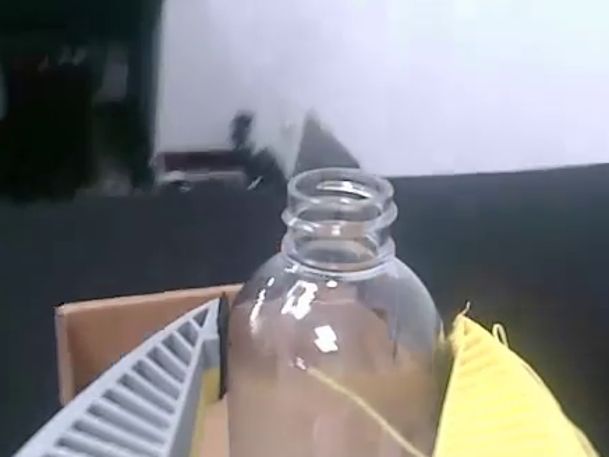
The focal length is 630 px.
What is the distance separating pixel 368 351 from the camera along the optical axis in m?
0.108

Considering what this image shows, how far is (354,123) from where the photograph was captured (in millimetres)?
1160

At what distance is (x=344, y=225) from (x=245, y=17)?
4.649ft

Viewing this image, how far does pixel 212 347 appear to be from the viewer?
0.118 m

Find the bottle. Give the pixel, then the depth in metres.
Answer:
(329, 372), 0.107 metres

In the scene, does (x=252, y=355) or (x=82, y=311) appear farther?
(x=82, y=311)

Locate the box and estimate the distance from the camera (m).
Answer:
[126, 328], 0.301 m

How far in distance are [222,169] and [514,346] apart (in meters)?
1.262

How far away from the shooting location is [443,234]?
518mm

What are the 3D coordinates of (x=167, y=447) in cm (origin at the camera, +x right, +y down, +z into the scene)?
(-2.0, 3.1, 9.2)

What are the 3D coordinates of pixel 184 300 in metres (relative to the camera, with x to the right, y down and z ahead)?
(-0.058, 0.035, 0.308)

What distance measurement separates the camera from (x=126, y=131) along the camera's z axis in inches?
60.84

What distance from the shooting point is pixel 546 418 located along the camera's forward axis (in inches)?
3.79

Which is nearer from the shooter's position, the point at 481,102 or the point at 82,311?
the point at 82,311

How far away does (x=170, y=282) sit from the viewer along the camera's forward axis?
41.2 centimetres

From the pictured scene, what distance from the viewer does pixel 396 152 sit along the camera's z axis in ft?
3.479

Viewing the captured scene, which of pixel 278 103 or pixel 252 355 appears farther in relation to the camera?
pixel 278 103

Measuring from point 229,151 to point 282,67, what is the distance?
318mm

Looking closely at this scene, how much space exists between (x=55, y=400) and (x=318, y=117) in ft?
3.318
